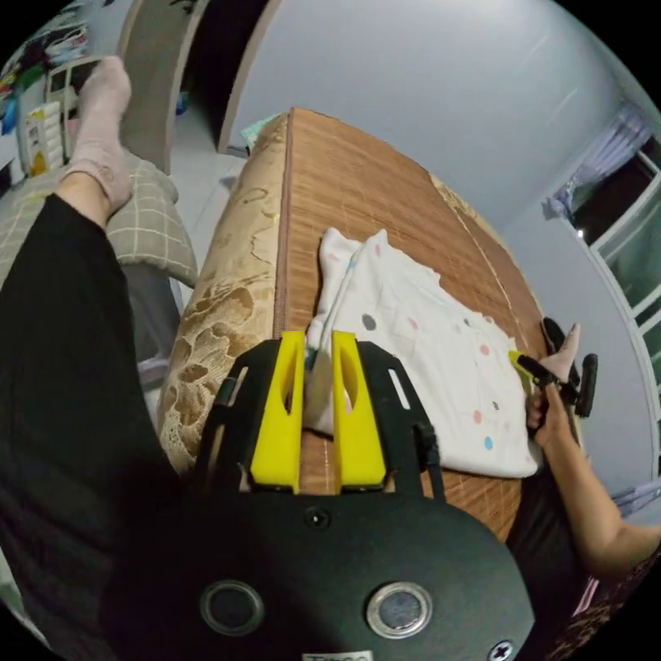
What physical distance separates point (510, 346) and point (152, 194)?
0.900 meters

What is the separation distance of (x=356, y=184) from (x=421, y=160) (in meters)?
1.875

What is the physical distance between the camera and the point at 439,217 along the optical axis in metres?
0.844

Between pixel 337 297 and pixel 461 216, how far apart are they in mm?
1262

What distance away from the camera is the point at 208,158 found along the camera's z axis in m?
1.415

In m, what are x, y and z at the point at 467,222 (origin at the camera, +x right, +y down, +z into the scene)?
(0.781, -0.612, 1.121)

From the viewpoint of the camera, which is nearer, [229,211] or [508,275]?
[229,211]

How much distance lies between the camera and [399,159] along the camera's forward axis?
1.092 meters

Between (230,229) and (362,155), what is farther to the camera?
(362,155)

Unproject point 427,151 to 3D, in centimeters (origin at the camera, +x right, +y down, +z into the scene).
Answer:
(92.8, -166.2, 170.4)

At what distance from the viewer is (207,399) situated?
0.678ft

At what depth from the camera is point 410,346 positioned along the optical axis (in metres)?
0.294

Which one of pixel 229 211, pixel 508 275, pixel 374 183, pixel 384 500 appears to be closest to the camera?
pixel 384 500

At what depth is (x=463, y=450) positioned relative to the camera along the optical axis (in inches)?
10.80

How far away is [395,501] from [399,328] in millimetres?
268

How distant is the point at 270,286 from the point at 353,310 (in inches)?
4.27

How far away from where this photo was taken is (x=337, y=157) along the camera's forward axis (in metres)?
0.652

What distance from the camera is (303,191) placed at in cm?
43.1

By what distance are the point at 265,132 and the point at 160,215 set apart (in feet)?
2.690

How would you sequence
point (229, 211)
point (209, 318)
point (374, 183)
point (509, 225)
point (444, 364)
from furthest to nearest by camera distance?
point (509, 225) > point (374, 183) > point (229, 211) > point (444, 364) > point (209, 318)

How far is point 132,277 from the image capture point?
0.298m

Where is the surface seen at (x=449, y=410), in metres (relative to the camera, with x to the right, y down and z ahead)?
(0.164, 0.108, 0.287)

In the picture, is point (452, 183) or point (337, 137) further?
point (452, 183)
